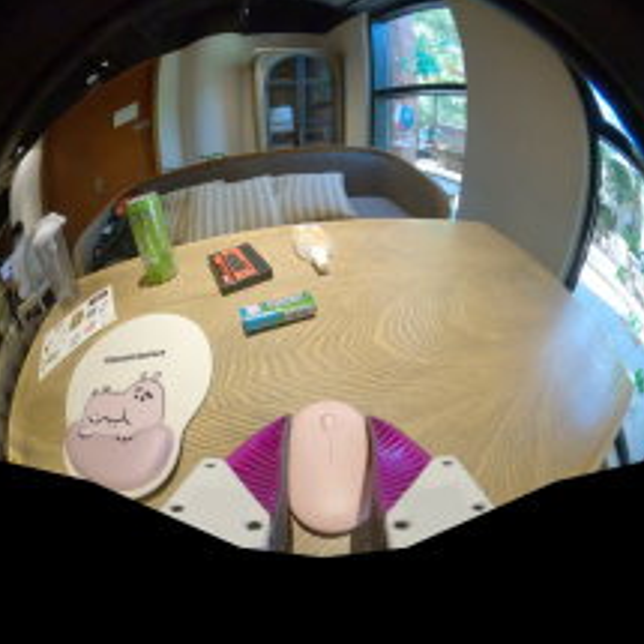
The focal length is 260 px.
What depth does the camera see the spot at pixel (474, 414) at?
19.7 cm.
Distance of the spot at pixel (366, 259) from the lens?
40.4 cm.
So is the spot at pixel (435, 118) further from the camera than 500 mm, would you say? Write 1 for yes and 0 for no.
1
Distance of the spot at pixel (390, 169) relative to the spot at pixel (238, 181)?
82.6 cm.
